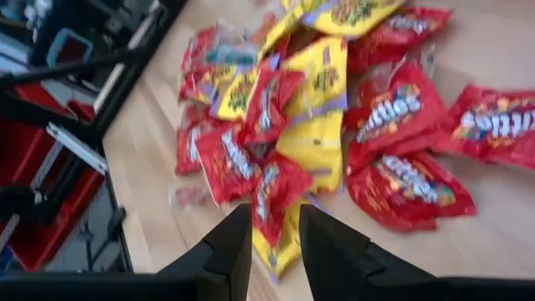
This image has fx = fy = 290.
The red packet at (404, 191) or the yellow packet at (318, 98): which is closer to the fingertips of the gripper? The red packet.
To bring the red sweet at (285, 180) over to the yellow packet at (318, 98), does the robot need to move it down or up in the image? Up.
To keep away from the red sweet, should the gripper head left or head right? Left.
